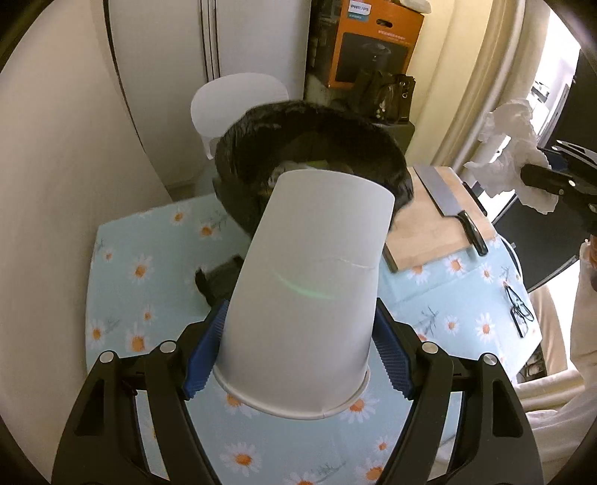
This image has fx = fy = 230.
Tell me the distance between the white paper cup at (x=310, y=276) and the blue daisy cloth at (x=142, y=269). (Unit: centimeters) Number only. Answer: 40.1
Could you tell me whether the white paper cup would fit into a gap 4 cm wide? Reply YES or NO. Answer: NO
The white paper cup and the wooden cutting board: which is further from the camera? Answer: wooden cutting board
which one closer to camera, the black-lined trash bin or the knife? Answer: black-lined trash bin
